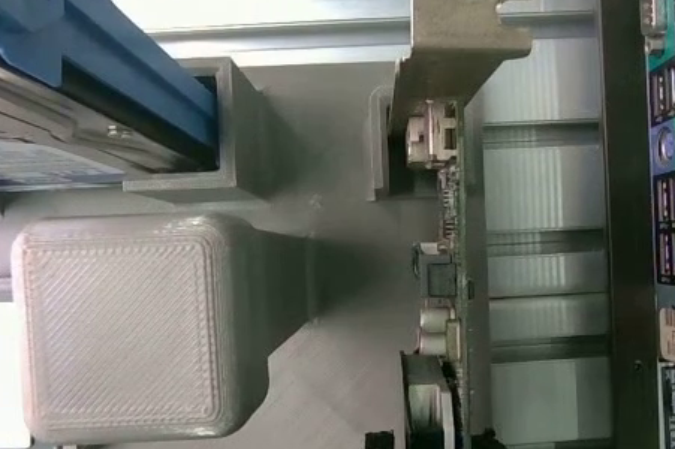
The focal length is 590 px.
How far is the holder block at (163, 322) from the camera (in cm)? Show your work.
Physical span ≈ 2.7 cm
Opposite edges: (159, 215), (169, 438)
Span in pixels = √((169 − 159)² + (438 − 215)²) = 223 px
Distance = focal length × physical span ÷ span in pixels = 590 × 2.7 ÷ 223 = 7.1 cm
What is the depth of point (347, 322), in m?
0.21
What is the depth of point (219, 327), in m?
0.07
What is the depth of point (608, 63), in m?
0.20
